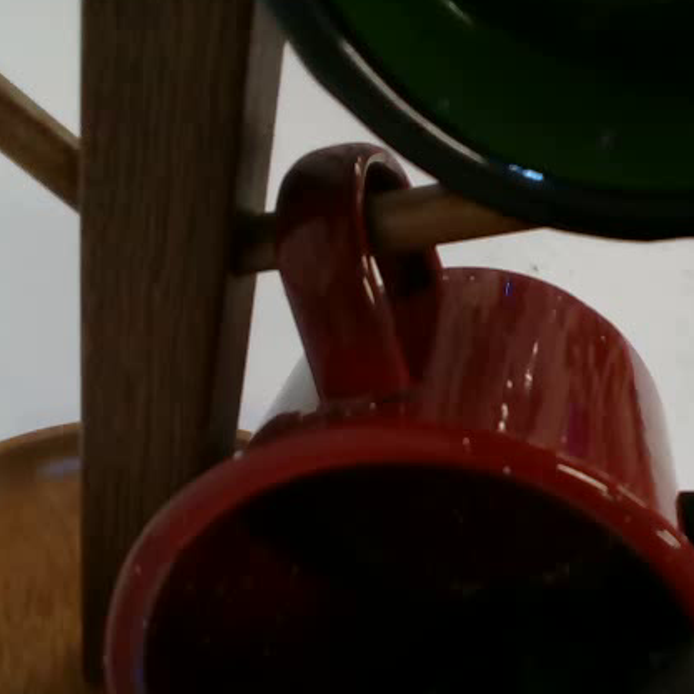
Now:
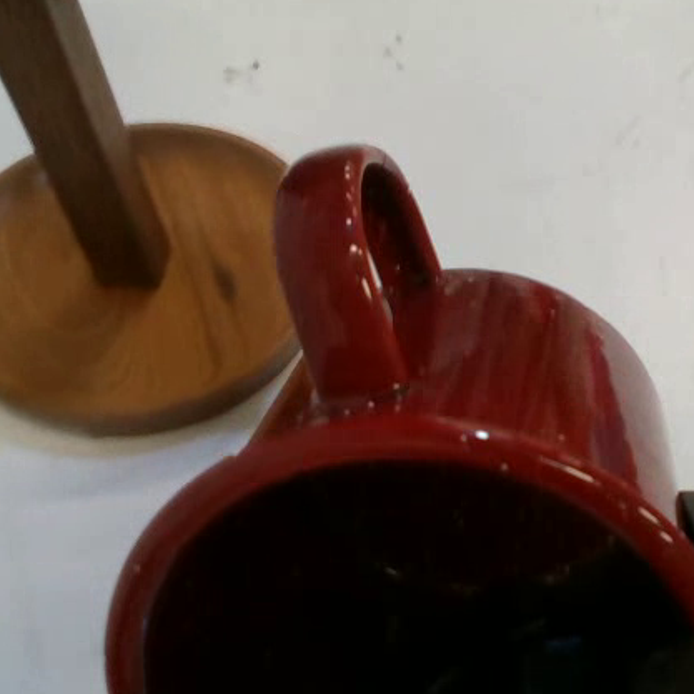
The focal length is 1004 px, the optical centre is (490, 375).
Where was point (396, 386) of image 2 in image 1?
moved
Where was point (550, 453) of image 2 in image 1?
moved
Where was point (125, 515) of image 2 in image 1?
out of view
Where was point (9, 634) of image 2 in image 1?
out of view
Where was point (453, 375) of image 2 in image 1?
moved
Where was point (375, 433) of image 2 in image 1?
moved
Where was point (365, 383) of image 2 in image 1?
moved
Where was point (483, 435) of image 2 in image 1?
moved
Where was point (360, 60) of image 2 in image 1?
hidden
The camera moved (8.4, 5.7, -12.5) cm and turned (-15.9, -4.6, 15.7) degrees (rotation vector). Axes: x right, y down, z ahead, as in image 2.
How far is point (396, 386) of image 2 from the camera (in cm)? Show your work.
Match in image 1: it moved, so can't triangulate
Depth ≈ 13.0 cm
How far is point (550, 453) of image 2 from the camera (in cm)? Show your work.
Match in image 1: it moved, so can't triangulate
Depth ≈ 12.1 cm
